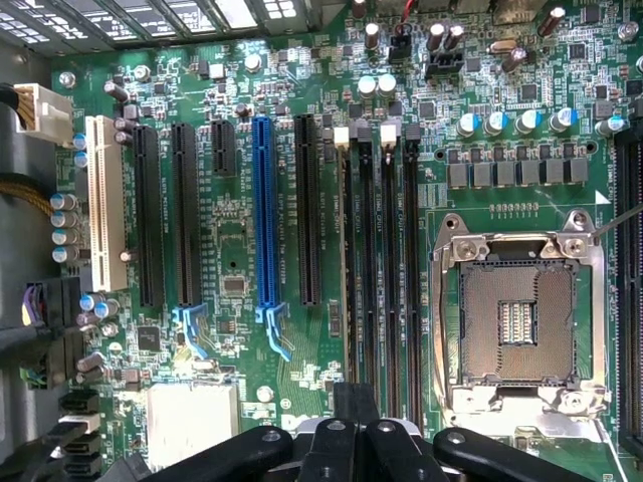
The estimated width of the open socket at (522, 316) is 78 millimeters.
The distance between the lens and the motherboard at (232, 232) is 200 millimeters.
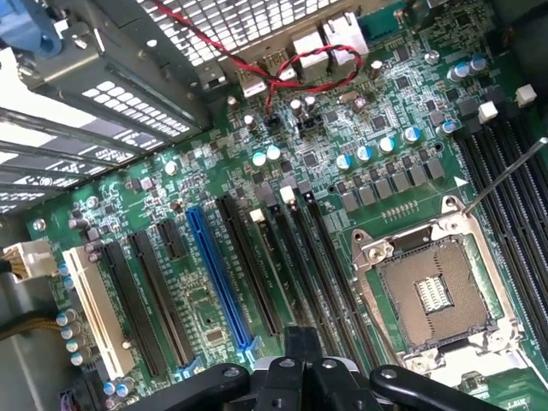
The estimated width of the empty processor socket at (431, 296) is 49 millimeters.
The distance between the lens and the green motherboard at (343, 162) is 195 millimeters.
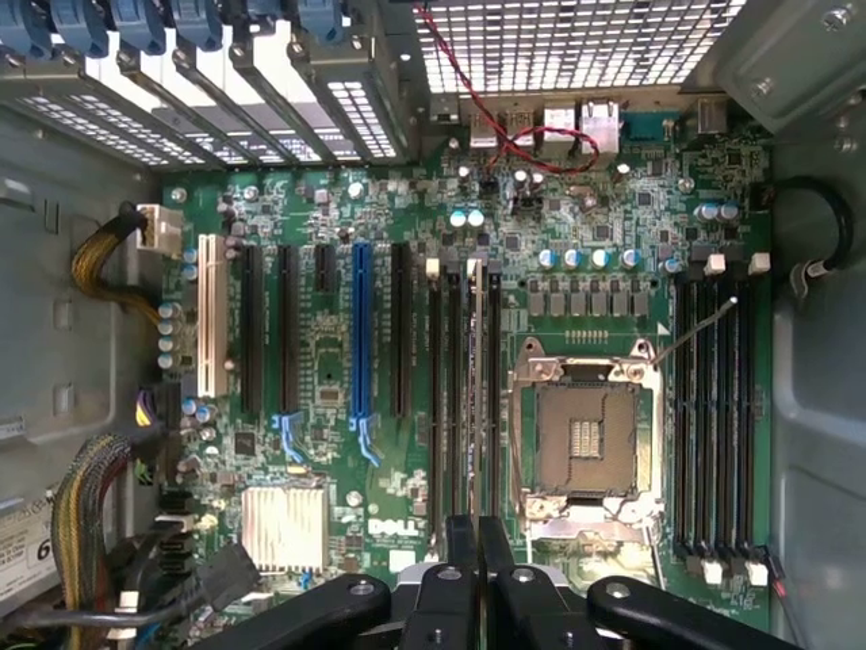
The estimated width of the silver heatsink at (284, 523) is 46 millimeters.
The distance between the lens and the socket at (585, 438) is 274 millimeters.
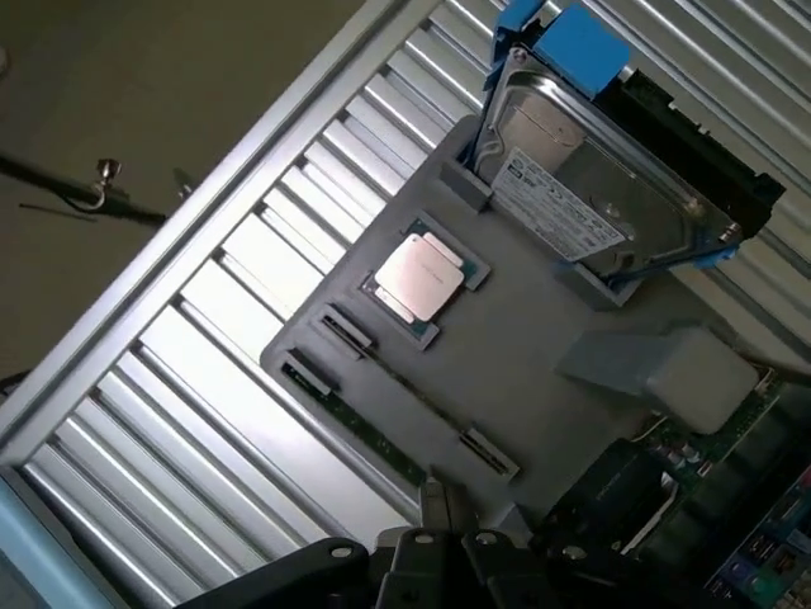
The distance between the lens and the ram at (368, 430) is 296 millimeters.
